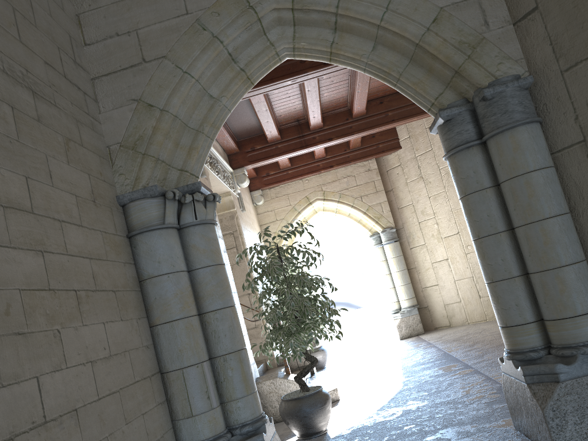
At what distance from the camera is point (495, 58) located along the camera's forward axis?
2489mm

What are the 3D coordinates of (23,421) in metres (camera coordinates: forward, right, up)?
(1.42, -0.76, -0.50)

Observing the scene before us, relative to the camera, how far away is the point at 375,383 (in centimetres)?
514

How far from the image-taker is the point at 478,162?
2579mm

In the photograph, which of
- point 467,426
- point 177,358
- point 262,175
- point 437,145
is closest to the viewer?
point 177,358

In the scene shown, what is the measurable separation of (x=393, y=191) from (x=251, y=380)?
626 centimetres

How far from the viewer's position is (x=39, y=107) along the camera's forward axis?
6.64 feet

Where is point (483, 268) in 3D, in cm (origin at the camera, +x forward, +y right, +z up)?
(263, 98, -13)

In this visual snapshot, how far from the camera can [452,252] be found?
777 centimetres

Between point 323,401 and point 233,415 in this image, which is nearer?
point 233,415

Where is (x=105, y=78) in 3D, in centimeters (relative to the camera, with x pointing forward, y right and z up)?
(265, -98, 86)

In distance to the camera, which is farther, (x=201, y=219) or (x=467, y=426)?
(x=467, y=426)

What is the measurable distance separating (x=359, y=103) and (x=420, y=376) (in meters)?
3.35

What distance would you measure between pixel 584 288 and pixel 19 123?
96.8 inches

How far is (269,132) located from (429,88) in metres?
3.96

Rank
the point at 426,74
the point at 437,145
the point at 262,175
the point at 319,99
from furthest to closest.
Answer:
1. the point at 262,175
2. the point at 437,145
3. the point at 319,99
4. the point at 426,74

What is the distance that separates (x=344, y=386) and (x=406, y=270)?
3221 millimetres

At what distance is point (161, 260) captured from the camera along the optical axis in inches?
99.0

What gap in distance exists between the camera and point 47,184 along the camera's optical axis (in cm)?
192

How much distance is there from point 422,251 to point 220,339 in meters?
6.06

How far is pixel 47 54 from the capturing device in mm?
2226

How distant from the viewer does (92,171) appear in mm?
2361

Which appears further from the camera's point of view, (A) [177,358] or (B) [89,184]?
(A) [177,358]
